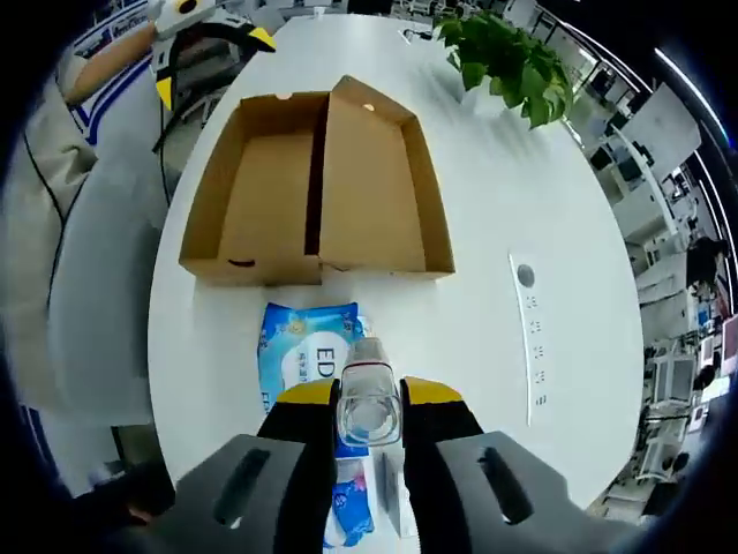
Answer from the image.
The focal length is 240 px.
The camera depth at the blue wipes pack at (309, 356) is 0.23m.
The white desk at (496, 208) lies at roughly 0.38m from the camera.
The spot at (468, 231) has a depth from the camera of 0.35m.
The spot at (434, 360) sits 0.28m from the camera.
The camera depth at the spot at (474, 223) is 0.36m.
Weighing the spot at (329, 334) against the spot at (518, 289) for camera distance, the nearer is the spot at (329, 334).
The spot at (345, 134) has a depth from the camera of 0.29m.
The range from the camera to the spot at (539, 424) is 0.27m.
